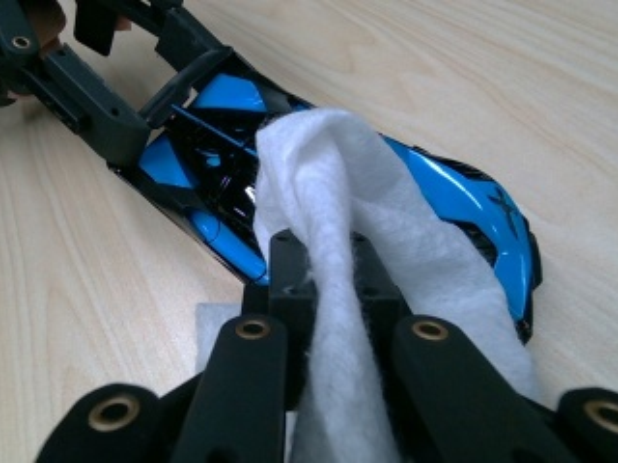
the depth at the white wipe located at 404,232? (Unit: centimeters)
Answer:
~9.7 cm
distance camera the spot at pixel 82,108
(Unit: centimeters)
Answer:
~13.6 cm
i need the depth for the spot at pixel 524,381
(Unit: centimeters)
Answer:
~8.8 cm
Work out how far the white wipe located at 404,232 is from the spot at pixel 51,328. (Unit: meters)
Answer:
~0.140 m
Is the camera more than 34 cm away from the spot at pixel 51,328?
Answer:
no
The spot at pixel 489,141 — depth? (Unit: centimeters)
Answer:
~16.3 cm
